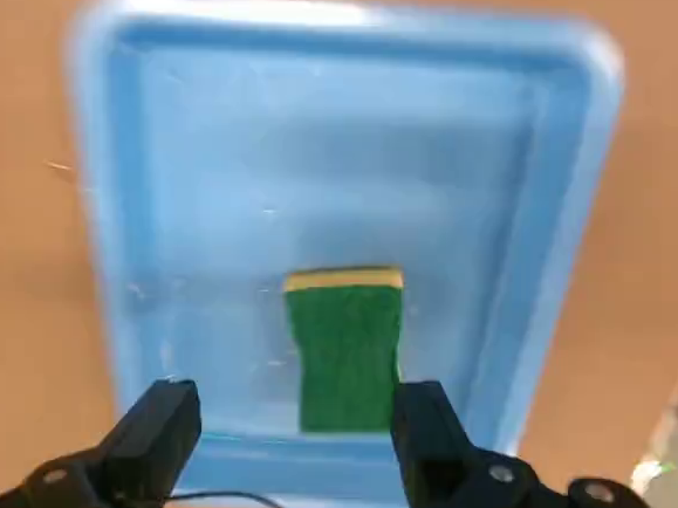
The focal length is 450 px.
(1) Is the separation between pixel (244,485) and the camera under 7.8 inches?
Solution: Nope
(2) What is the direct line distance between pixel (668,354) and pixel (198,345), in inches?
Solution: I get 12.7 inches.
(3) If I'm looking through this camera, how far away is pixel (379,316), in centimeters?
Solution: Maybe 26.6 centimeters.
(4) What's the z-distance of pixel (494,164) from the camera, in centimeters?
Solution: About 26.2 centimeters from the camera.
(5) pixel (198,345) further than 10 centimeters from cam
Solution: Yep
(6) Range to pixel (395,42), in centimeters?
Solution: Depth: 21.4 centimeters.
